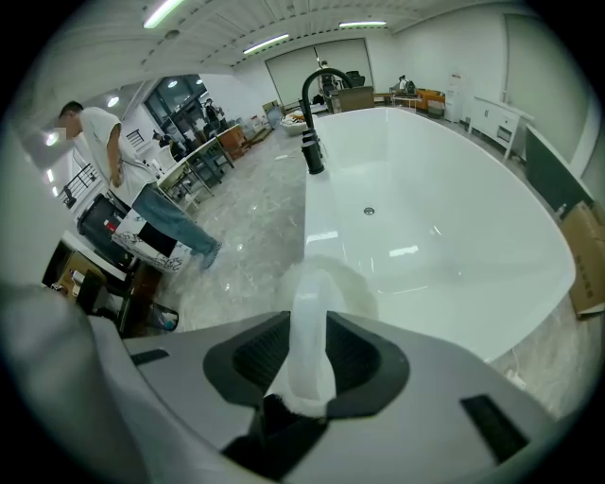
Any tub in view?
Yes.
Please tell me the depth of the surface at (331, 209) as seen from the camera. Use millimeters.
295 mm.
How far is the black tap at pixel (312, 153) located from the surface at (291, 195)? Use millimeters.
1047 mm.
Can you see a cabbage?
No.
